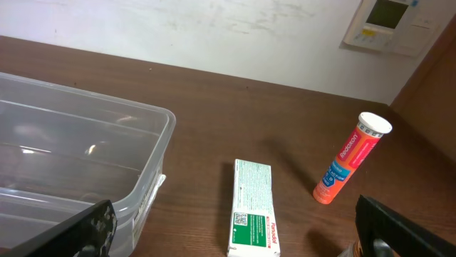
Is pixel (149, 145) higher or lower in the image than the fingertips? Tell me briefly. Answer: Pixel (149, 145) is higher in the image.
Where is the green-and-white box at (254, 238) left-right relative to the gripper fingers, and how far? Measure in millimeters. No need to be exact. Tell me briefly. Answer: Roughly 27 mm right for the green-and-white box at (254, 238).
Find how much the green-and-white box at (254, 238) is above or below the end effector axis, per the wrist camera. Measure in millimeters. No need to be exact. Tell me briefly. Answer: 123 mm down in the wrist view.
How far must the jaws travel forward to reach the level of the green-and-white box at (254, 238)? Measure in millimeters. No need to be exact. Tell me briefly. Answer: About 91 mm, forward only.
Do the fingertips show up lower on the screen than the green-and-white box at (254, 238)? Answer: No.
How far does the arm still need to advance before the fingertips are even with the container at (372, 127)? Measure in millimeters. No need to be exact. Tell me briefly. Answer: The container at (372, 127): 150 mm.
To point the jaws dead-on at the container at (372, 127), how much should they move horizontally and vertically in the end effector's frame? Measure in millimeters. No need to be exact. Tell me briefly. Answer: Move 154 mm right and 29 mm down.
